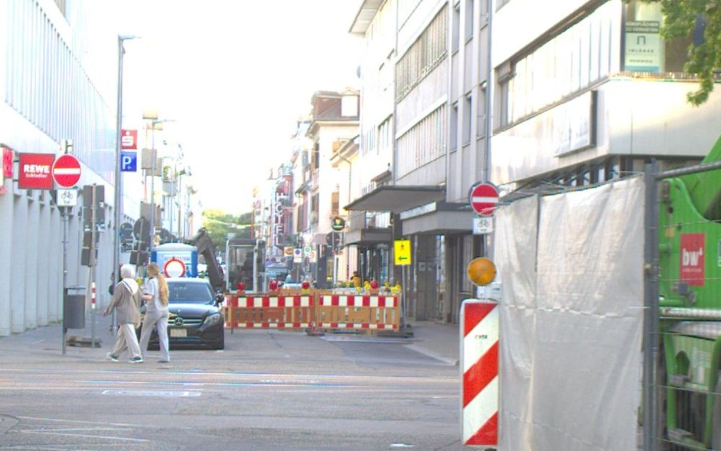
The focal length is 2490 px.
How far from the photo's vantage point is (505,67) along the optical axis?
67.0 m

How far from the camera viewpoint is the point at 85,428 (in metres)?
23.1

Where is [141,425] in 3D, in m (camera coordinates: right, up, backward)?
(-2.08, -1.89, -23.48)

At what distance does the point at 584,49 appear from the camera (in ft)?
172

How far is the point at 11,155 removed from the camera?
4751cm

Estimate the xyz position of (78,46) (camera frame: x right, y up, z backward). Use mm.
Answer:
(-7437, 4702, -65451)

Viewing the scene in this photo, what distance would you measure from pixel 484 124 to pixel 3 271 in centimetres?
2731

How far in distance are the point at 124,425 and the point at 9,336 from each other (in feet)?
80.3

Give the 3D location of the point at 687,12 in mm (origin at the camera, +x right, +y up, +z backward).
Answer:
(5313, 3438, -40791)

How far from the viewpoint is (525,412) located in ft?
57.3

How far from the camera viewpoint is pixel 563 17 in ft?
177

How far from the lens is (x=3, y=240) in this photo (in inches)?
1869

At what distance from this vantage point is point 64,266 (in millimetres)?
62662

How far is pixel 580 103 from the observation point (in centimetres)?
5057
